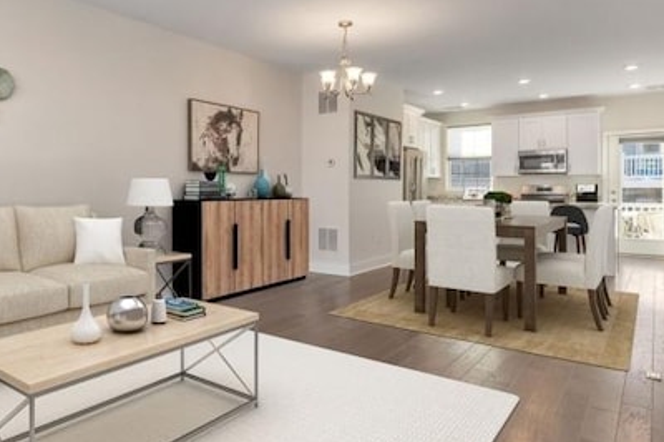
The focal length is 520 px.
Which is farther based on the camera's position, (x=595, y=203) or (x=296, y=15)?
(x=595, y=203)

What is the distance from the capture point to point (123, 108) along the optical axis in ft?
14.2

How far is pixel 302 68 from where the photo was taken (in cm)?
637

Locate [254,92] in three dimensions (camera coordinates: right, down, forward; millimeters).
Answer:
(-893, -1479, 5857)

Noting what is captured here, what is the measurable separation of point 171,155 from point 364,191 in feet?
9.38

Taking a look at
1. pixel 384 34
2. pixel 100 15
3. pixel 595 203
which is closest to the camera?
pixel 100 15

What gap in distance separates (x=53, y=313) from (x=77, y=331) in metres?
1.13

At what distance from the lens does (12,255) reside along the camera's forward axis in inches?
129

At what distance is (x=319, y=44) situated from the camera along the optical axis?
524 centimetres

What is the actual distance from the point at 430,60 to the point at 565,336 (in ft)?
10.9

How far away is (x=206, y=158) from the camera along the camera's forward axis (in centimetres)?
521

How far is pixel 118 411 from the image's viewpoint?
2502 millimetres

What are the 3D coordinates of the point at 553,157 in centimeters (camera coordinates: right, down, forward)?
(346, -106, 895)

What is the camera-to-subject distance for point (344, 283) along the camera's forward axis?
19.8 feet

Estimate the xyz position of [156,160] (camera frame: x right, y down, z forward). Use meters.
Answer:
(-1.64, -0.57, 4.70)

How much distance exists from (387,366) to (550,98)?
7.20 m

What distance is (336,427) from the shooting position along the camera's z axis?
8.23 feet

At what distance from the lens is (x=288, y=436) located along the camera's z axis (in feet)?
7.85

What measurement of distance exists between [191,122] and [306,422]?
3.36 metres

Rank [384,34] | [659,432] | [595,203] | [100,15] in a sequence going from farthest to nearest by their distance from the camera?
[595,203] > [384,34] > [100,15] > [659,432]

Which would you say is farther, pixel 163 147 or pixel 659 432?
pixel 163 147

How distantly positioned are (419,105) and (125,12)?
6.12 metres
